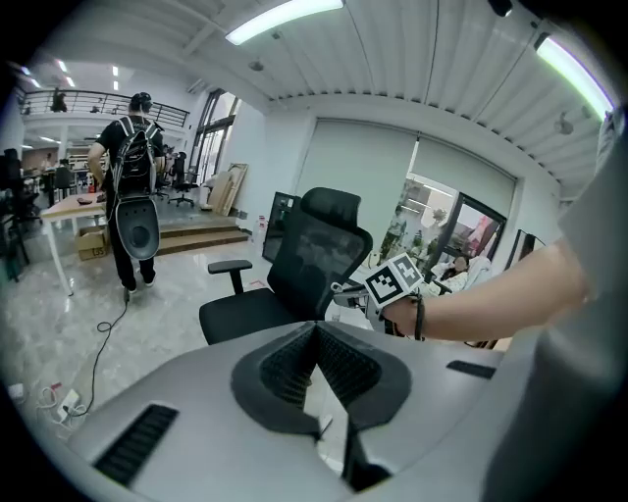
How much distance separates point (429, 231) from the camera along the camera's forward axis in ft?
6.24

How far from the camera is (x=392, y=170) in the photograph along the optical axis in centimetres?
190.9

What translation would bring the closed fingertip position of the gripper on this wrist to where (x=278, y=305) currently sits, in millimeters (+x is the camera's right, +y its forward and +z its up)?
(-222, 768, -285)

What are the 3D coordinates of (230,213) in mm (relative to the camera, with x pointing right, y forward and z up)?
(-1949, 3194, 896)

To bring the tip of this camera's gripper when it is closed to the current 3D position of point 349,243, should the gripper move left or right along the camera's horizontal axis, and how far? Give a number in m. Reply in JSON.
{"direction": "right", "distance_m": 0.170}

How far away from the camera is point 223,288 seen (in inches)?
56.62

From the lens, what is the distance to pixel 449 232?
1.72 m

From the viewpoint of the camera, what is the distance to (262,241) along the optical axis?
2326 millimetres

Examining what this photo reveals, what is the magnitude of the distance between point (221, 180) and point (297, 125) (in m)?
2.17

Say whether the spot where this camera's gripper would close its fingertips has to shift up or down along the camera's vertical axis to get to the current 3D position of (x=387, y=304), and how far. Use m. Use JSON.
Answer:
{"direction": "down", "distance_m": 0.044}

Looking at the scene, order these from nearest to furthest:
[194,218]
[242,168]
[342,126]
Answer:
[342,126] → [194,218] → [242,168]

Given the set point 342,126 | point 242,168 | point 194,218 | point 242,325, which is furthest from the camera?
point 242,168

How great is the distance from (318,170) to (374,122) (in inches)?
48.82

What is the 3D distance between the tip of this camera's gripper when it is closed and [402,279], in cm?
19.0

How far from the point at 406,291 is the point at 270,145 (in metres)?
3.30

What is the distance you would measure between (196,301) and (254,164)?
111.18 inches

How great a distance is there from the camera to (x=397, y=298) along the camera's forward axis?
231 mm

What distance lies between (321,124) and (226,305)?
305.7 cm

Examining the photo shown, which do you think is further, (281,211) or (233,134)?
(233,134)

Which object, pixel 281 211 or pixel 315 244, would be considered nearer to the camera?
pixel 315 244

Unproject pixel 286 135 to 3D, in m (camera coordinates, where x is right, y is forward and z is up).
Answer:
(-0.494, 2.334, 2.150)

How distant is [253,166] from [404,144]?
283.5 cm

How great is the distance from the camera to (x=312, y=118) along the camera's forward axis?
83.59 inches

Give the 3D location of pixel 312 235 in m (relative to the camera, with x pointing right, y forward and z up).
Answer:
(-0.001, 0.802, 0.083)

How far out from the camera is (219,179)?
3.07 metres

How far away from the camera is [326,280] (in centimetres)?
73.8
